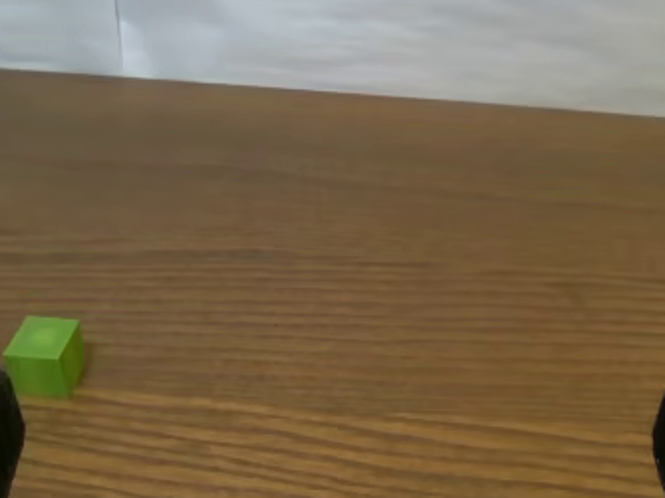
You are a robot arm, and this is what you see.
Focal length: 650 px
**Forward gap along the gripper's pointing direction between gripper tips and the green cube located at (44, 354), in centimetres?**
15.8

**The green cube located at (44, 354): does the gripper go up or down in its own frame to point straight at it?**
down

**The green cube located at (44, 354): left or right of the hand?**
left

